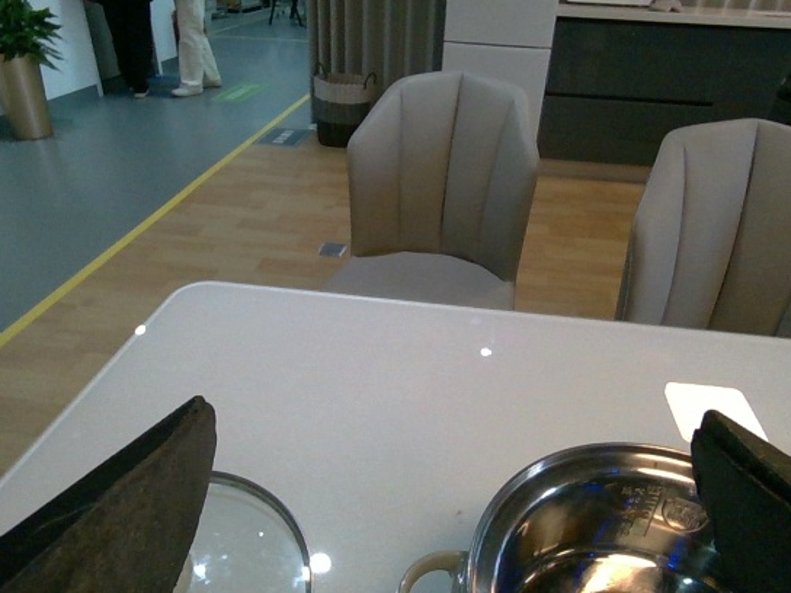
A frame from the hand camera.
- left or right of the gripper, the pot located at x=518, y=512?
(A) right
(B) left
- A
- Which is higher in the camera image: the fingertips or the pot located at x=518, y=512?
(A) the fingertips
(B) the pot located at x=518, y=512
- A
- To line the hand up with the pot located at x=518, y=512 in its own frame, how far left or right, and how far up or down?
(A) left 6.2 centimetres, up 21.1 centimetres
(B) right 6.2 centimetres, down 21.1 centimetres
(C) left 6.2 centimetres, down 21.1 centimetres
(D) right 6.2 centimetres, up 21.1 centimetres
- B
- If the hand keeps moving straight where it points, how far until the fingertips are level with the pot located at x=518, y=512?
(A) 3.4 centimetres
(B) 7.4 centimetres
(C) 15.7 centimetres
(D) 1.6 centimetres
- C
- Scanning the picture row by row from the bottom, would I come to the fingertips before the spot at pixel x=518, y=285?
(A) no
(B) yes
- B
